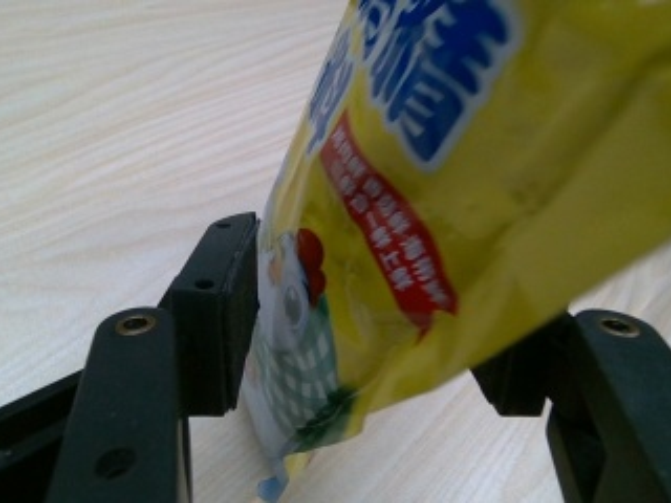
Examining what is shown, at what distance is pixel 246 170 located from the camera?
24.7cm

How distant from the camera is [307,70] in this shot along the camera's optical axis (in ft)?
1.075

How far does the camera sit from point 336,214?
7.4 centimetres

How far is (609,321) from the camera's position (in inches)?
2.99

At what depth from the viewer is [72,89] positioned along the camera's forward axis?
24.8 centimetres

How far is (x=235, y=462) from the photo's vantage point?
0.157 m

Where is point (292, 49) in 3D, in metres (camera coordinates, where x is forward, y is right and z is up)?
(0.340, -0.033, 0.153)

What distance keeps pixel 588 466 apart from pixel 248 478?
0.121 m

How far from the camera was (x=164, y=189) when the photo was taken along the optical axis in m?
0.223

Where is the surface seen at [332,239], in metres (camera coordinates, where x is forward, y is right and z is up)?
(0.077, -0.001, 0.002)

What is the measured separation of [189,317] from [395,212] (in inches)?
1.51

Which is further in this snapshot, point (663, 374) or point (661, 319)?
point (661, 319)

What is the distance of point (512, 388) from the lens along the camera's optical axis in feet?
0.273

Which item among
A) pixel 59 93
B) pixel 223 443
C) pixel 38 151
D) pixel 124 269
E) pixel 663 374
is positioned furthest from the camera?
pixel 59 93

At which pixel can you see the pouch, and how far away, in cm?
[460, 198], 5.6 cm

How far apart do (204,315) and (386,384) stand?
0.109 ft

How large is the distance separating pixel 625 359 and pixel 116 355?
7.3cm
